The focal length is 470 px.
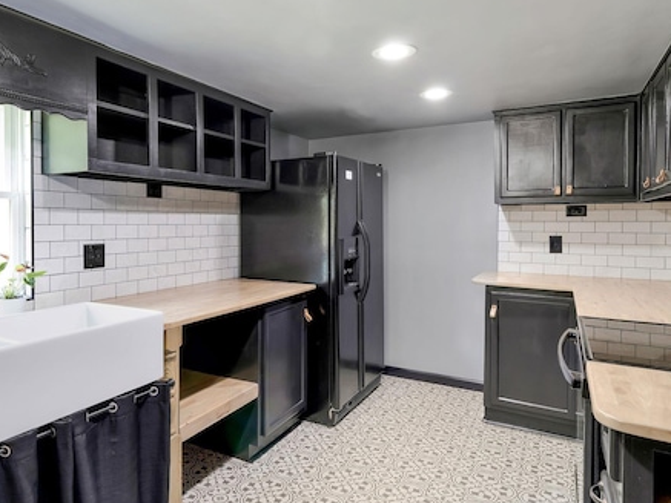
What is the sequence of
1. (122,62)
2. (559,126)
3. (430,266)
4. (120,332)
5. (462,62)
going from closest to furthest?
(120,332)
(122,62)
(462,62)
(559,126)
(430,266)

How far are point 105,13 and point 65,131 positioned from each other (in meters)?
0.56

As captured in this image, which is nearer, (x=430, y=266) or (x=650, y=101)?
(x=650, y=101)

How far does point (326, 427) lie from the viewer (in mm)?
3175

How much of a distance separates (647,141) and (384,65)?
164 cm

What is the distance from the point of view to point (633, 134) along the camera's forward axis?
3172 mm

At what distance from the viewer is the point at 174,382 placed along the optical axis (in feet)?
6.34

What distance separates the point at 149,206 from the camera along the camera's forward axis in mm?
2638

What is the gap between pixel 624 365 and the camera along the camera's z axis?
4.84 ft

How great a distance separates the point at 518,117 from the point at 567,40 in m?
1.27

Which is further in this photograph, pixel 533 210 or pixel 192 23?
pixel 533 210

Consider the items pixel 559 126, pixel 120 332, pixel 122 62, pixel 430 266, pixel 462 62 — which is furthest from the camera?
pixel 430 266

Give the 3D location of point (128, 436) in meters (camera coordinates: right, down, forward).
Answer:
(-0.77, 0.68, 1.69)

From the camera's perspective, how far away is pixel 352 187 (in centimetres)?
333

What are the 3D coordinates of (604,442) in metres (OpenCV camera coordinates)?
(0.71, 0.51, 1.40)

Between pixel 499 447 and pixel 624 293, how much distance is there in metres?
1.14

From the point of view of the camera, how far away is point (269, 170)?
126 inches

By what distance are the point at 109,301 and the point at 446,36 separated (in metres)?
2.04

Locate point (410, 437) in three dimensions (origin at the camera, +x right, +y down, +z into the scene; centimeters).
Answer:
(45, 115, 306)

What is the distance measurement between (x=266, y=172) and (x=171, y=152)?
0.73 m

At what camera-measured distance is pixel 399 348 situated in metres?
4.32

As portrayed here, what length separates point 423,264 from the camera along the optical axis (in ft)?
13.7
